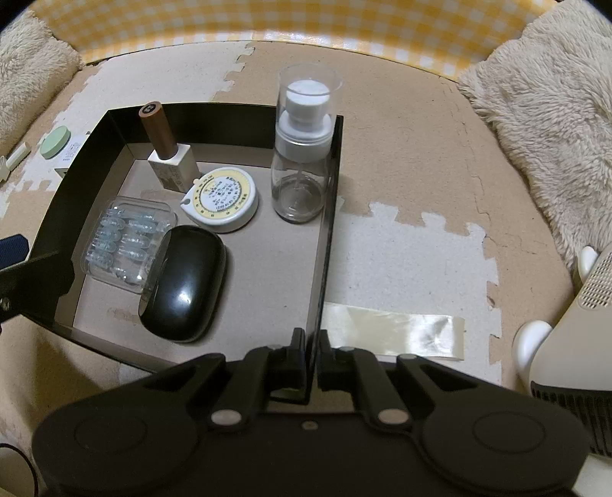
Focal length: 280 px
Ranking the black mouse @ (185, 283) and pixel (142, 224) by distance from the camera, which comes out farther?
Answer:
pixel (142, 224)
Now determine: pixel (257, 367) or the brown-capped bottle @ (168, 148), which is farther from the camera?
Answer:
the brown-capped bottle @ (168, 148)
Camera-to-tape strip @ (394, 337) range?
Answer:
19.4 centimeters
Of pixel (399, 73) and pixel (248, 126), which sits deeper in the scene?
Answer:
pixel (399, 73)
